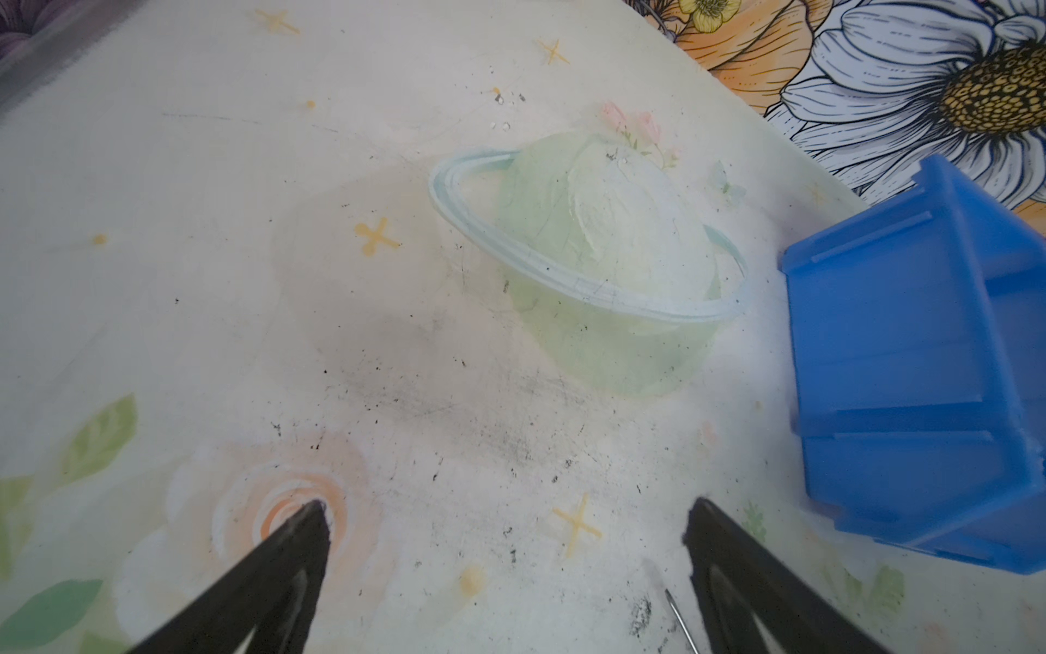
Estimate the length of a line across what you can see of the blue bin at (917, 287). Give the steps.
Actual span ≈ 21.9 cm
Edges: (913, 187), (913, 548)
Apparent span = 548 − 187 = 361 px
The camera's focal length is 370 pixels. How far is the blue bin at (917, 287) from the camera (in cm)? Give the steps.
Depth = focal length × actual span / apparent span = 370 × 21.9 / 361 = 22.4 cm
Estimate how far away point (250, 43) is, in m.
0.206
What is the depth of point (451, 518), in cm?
18.0
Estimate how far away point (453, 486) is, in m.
0.184
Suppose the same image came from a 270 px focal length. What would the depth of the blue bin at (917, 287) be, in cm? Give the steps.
Depth = focal length × actual span / apparent span = 270 × 21.9 / 361 = 16.4 cm
